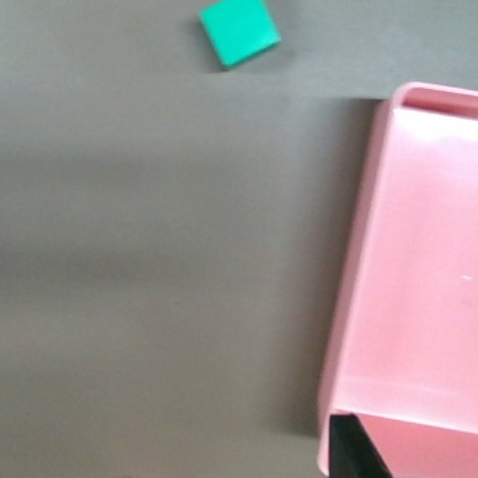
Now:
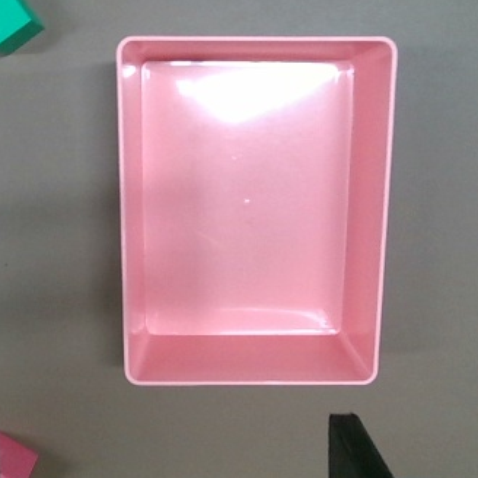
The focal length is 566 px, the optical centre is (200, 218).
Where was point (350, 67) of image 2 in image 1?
out of view
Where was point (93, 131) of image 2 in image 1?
[310, 172]
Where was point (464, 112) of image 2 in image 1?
out of view
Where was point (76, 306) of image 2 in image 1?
[247, 361]
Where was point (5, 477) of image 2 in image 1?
out of view
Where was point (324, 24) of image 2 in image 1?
out of view
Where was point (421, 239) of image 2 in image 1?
out of view
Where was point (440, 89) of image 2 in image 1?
out of view
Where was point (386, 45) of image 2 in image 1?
out of view
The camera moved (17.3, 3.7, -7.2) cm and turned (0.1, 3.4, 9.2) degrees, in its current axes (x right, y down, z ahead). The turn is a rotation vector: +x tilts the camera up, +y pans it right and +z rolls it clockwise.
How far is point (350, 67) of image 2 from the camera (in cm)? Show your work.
Same point in image 1: out of view, so can't triangulate
Estimated depth ≈ 57.6 cm
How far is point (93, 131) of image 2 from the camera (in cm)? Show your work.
Same point in image 1: (310, 172)
Lens distortion: small
With the camera's turn undone = (310, 172) rotated by (-0.1, -3.4, -9.2) degrees = (267, 159)
Disparity in x = 267 − 93 = 174 px
Pixels from centre = 267 − 200 = 67 px
Depth = (focal length × move right − pixels from centre × move ahead) ÷ disparity = (566 × 17.3 − 67 × (-7.2)) ÷ 174 = (9791.8 − (-482.4)) ÷ 174 = 10274.2 ÷ 174 = 59.0 cm
